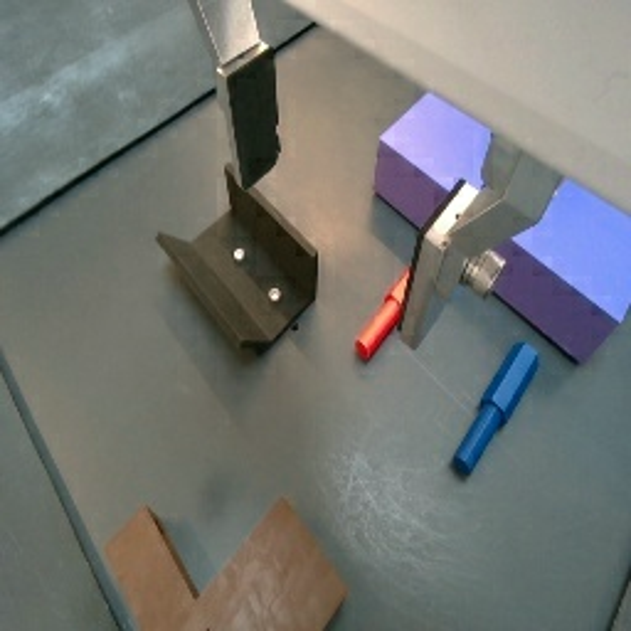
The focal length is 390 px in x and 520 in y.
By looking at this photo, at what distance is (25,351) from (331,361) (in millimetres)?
268

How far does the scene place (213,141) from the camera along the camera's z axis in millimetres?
454

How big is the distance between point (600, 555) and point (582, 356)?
11.5 centimetres

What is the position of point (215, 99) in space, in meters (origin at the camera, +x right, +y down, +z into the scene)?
(-0.119, -0.207, 0.489)

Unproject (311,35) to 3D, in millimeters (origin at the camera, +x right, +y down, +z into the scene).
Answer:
(5, -305, 556)

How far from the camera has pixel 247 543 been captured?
9.54 inches

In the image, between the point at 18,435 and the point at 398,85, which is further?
the point at 398,85

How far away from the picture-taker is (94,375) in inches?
12.79

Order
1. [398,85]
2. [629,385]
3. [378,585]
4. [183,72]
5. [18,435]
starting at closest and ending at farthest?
[378,585], [18,435], [629,385], [183,72], [398,85]

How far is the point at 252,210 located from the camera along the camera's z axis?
36.2 cm

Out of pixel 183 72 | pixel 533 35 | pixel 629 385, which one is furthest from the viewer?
pixel 183 72

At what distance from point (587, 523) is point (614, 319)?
11.5 cm

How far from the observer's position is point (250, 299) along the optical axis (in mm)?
351

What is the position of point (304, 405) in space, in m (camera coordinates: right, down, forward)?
(-0.003, 0.055, 0.314)

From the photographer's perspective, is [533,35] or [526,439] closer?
[533,35]

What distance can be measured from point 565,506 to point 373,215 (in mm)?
253

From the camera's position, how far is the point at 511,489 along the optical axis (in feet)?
0.939

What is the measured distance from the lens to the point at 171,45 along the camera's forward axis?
1.515 feet

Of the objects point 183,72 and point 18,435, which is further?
point 183,72

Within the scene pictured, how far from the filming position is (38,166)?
0.400 m

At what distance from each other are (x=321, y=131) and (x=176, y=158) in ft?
0.566

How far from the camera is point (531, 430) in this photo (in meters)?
0.306

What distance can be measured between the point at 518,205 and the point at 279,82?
473 mm
